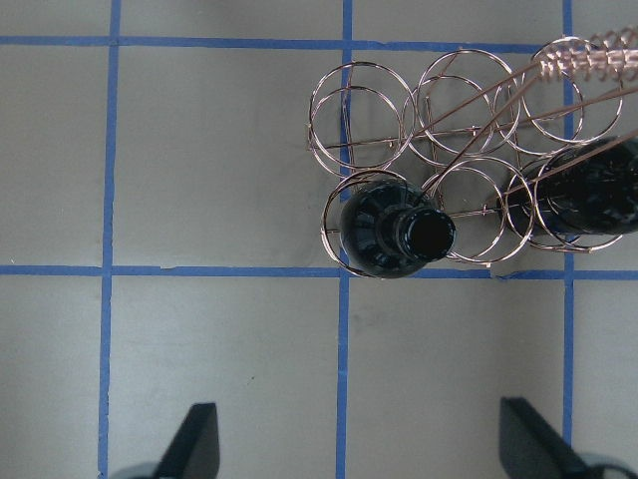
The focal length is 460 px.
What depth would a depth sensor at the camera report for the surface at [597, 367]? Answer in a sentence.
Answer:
The camera is 48.3 centimetres from the surface at [597, 367].
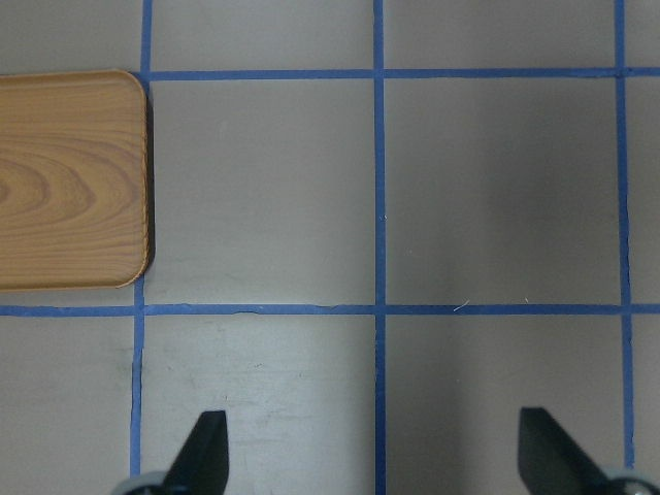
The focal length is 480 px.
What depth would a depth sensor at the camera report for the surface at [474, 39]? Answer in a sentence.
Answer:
The camera is 48.9 centimetres from the surface at [474, 39].
